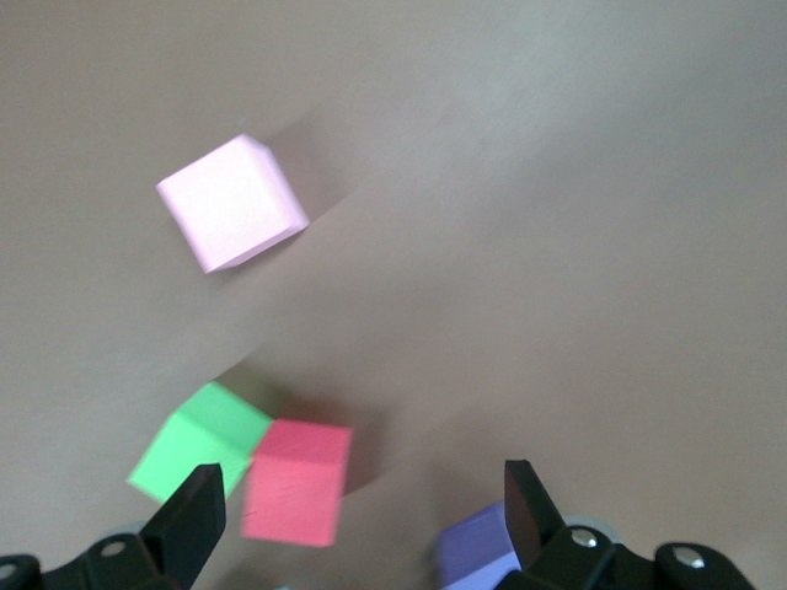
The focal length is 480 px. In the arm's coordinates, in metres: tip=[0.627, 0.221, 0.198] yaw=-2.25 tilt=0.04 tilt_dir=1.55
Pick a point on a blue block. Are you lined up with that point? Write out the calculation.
Blue block: pixel (476, 556)
Going straight down, the gripper lands at: (388, 338)
Error right in the picture ≈ 0.063 m
Error up in the picture ≈ -0.152 m
Picture right, in the arm's axes = (cos(yaw), sin(yaw)) = (cos(-2.25), sin(-2.25)) = (-0.628, -0.778)
Picture up, in the arm's axes = (-sin(yaw), cos(yaw)) = (0.778, -0.628)
Move = error right × picture right + error up × picture up = 0.063 × (-0.628, -0.778) + (-0.152) × (0.778, -0.628) = (-0.158, 0.046) m
Goal = tip + move = (0.627, 0.221) + (-0.158, 0.046) = (0.469, 0.267) m
Length of the move = √((-0.158)² + 0.046²) = 0.165 m
Lined up (within 0.02 m)? 0.165 ≥ 0.02, so no
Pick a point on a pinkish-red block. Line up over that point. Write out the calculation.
Pinkish-red block: pixel (299, 466)
Going straight down, the gripper lands at: (388, 338)
Error right in the picture ≈ -0.058 m
Error up in the picture ≈ -0.074 m
Picture right, in the arm's axes = (cos(yaw), sin(yaw)) = (cos(-2.25), sin(-2.25)) = (-0.628, -0.778)
Picture up, in the arm's axes = (-sin(yaw), cos(yaw)) = (0.778, -0.628)
Move = error right × picture right + error up × picture up = -0.058 × (-0.628, -0.778) + (-0.074) × (0.778, -0.628) = (-0.021, 0.092) m
Goal = tip + move = (0.627, 0.221) + (-0.021, 0.092) = (0.606, 0.313) m
Length of the move = √((-0.021)² + 0.092²) = 0.094 m
Lined up to begin with (within 0.02 m)? 0.094 ≥ 0.02, so no
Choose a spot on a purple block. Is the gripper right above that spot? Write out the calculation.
Purple block: pixel (234, 205)
Going straight down, the gripper lands at: (388, 338)
Error right in the picture ≈ -0.091 m
Error up in the picture ≈ 0.098 m
Picture right, in the arm's axes = (cos(yaw), sin(yaw)) = (cos(-2.25), sin(-2.25)) = (-0.628, -0.778)
Picture up, in the arm's axes = (-sin(yaw), cos(yaw)) = (0.778, -0.628)
Move = error right × picture right + error up × picture up = -0.091 × (-0.628, -0.778) + 0.098 × (0.778, -0.628) = (0.133, 0.009) m
Goal = tip + move = (0.627, 0.221) + (0.133, 0.009) = (0.760, 0.230) m
Length of the move = √(0.133² + 0.009²) = 0.133 m
Lined up (within 0.02 m)? 0.133 ≥ 0.02, so no
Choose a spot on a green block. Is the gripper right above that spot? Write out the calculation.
Green block: pixel (214, 429)
Going straight down, the gripper lands at: (388, 338)
Error right in the picture ≈ -0.117 m
Error up in the picture ≈ -0.051 m
Picture right, in the arm's axes = (cos(yaw), sin(yaw)) = (cos(-2.25), sin(-2.25)) = (-0.628, -0.778)
Picture up, in the arm's axes = (-sin(yaw), cos(yaw)) = (0.778, -0.628)
Move = error right × picture right + error up × picture up = -0.117 × (-0.628, -0.778) + (-0.051) × (0.778, -0.628) = (0.034, 0.123) m
Goal = tip + move = (0.627, 0.221) + (0.034, 0.123) = (0.661, 0.344) m
Length of the move = √(0.034² + 0.123²) = 0.128 m
Lined up (within 0.02 m)? 0.128 ≥ 0.02, so no
